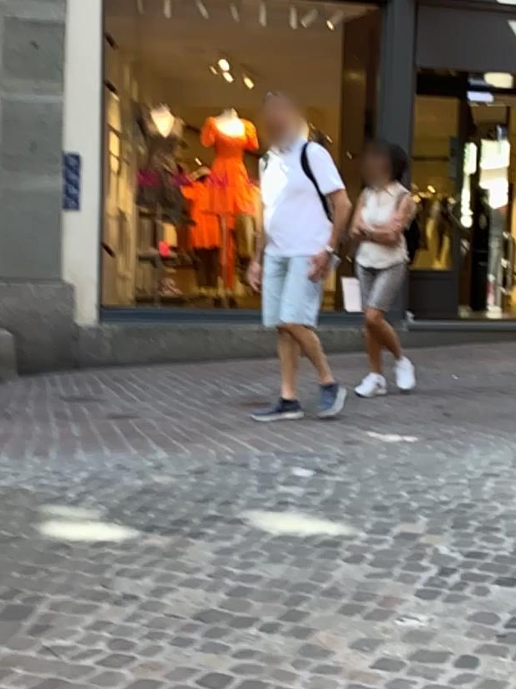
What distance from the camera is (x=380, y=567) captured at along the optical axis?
14.3 ft

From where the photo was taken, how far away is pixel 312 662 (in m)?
3.60

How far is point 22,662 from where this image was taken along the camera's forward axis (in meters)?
3.64

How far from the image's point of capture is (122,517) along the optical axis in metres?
4.95

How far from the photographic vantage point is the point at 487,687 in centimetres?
340
